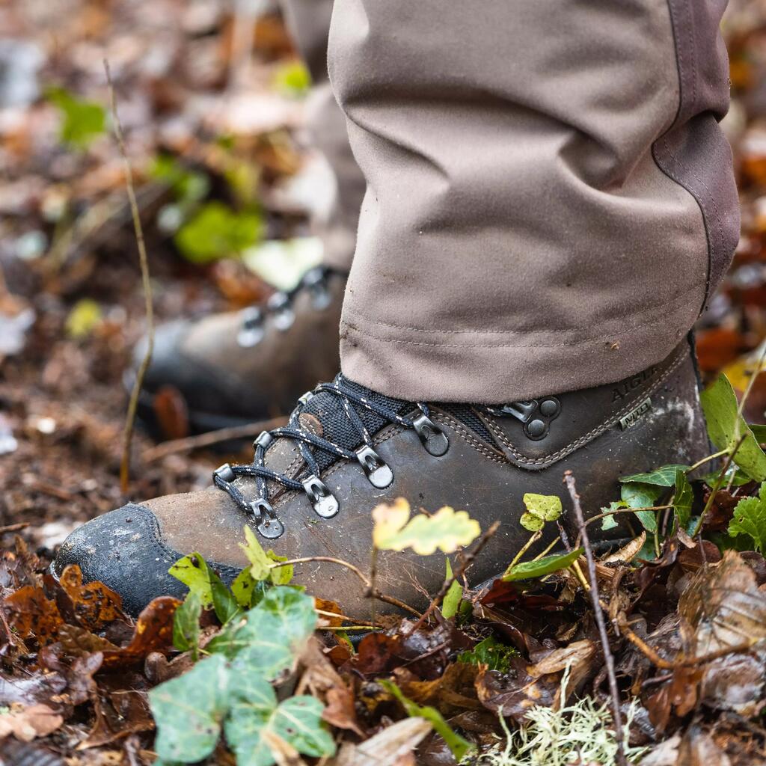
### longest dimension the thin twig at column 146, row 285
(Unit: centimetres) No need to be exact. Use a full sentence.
Judging from the image, the thin twig at column 146, row 285 is about 23 cm long.

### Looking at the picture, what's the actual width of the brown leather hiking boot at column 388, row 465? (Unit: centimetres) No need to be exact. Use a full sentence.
The span of the brown leather hiking boot at column 388, row 465 from edge to edge is 10 cm.

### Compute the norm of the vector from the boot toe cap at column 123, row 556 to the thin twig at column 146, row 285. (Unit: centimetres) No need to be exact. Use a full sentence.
The actual distance between the boot toe cap at column 123, row 556 and the thin twig at column 146, row 285 is close to 16 cm.

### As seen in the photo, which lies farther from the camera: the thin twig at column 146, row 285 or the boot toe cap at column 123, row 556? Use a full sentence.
Of the thin twig at column 146, row 285 and the boot toe cap at column 123, row 556, the more remote from the camera is the thin twig.

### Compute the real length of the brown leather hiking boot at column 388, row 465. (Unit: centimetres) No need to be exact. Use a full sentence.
At its longest, the brown leather hiking boot at column 388, row 465 measures roughly 30 cm.

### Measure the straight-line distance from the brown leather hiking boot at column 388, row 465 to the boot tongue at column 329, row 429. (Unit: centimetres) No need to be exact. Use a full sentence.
distance from the brown leather hiking boot at column 388, row 465 to the boot tongue at column 329, row 429 is roughly 3 cm

